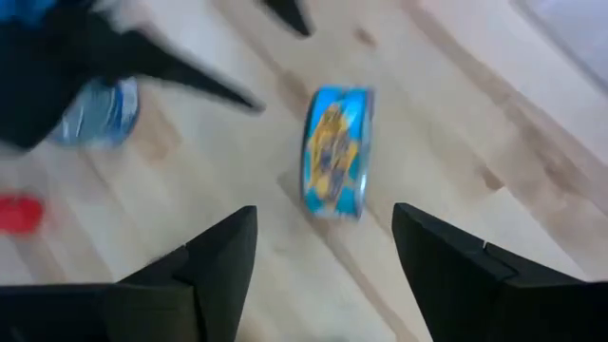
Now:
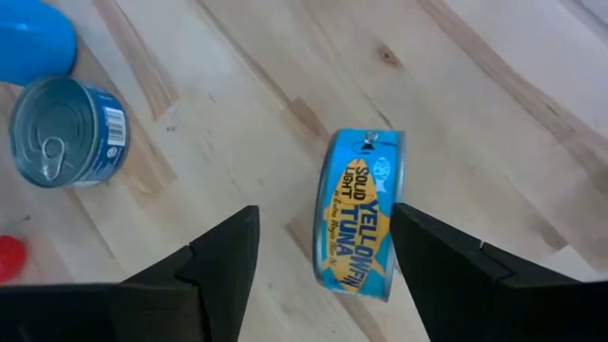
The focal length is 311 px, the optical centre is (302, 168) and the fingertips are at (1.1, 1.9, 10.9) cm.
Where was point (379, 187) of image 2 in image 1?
[349, 124]
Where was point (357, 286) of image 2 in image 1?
[335, 201]
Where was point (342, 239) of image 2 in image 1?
[322, 163]
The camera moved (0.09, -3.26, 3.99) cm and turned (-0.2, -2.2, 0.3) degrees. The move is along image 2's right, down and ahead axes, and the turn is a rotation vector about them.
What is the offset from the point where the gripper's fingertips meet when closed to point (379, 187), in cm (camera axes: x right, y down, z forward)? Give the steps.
Match in image 1: (349, 124)
Lens distortion: small
With the camera's turn undone = (349, 124) rotated by (0.2, 2.2, -0.3) degrees = (361, 122)
Parallax in y = 122 - 187 = -65 px
Pixels from centre = 122 - 168 = -46 px
Depth = (focal length · move down - pixels from centre · move ahead) / parallax = (311 · (-3.26) - (-46) · 3.99) / (-65) = (-1013.86 - (-183.54)) / (-65) = -830.32 / (-65) = 12.8 cm
Right of the camera = (x - centre x) · depth / focal length = (379 - 302) · 12.8 / 311 = 3.2 cm
Down from the camera = (y - centre y) · depth / focal length = (187 - 168) · 12.8 / 311 = 0.8 cm
From the fingertips = (right, down, depth) - fingertips = (3.2, 0.8, 12.8) - (1.1, 1.9, 10.9) = (2.1, -1.1, 1.9) cm
Between the fingers? no
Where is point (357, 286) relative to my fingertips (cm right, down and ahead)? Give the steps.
Match in image 1: (335, 201)
Lens distortion: small
With the camera's turn undone = (335, 201) rotated by (0.2, 2.2, -0.3) degrees = (347, 200)
Parallax in y = 200 - 286 = -86 px
Pixels from centre = 200 - 168 = 32 px
Depth = (focal length · move down - pixels from centre · move ahead) / parallax = (311 · (-3.26) - 32 · 3.99) / (-86) = (-1013.86 - 127.68) / (-86) = -1141.54 / (-86) = 13.3 cm
Right of the camera = (x - centre x) · depth / focal length = (357 - 302) · 13.3 / 311 = 2.4 cm
Down from the camera = (y - centre y) · depth / focal length = (286 - 168) · 13.3 / 311 = 5.0 cm
From the fingertips = (right, down, depth) - fingertips = (2.4, 5.0, 13.3) - (1.1, 1.9, 10.9) = (1.3, 3.1, 2.4) cm
Between the fingers? no
